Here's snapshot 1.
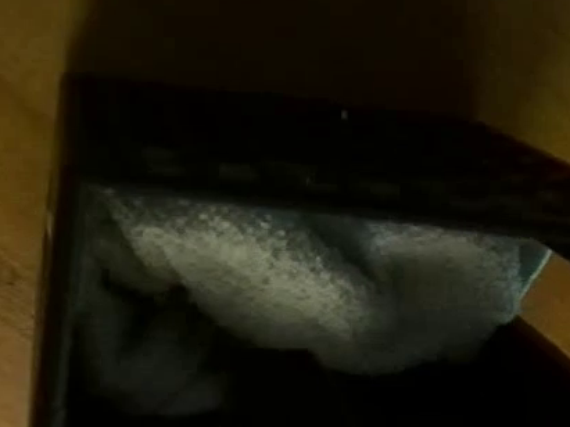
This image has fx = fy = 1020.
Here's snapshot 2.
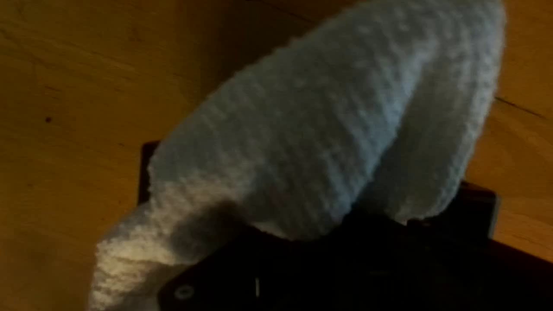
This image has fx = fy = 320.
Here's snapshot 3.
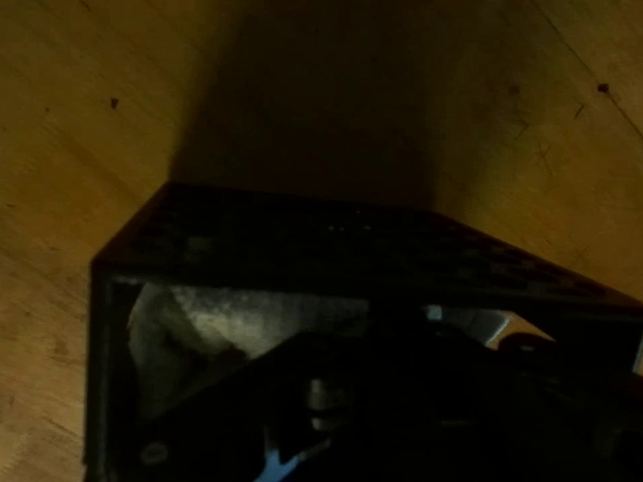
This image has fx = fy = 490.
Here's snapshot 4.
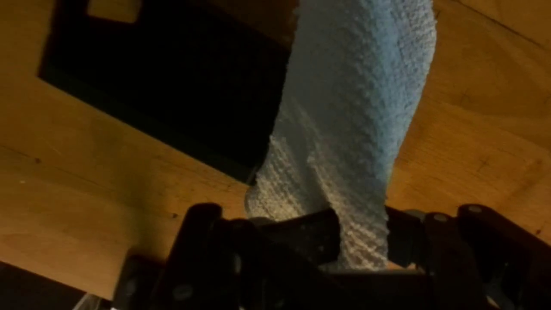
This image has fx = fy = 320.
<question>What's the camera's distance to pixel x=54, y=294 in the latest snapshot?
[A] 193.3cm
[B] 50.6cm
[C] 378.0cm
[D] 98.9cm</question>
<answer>D</answer>
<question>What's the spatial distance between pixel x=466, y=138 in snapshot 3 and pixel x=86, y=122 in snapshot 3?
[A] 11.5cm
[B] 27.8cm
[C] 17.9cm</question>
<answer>C</answer>
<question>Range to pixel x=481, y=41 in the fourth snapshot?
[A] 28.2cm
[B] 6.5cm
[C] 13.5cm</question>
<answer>A</answer>
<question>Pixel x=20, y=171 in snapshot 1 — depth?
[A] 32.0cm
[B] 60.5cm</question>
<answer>A</answer>
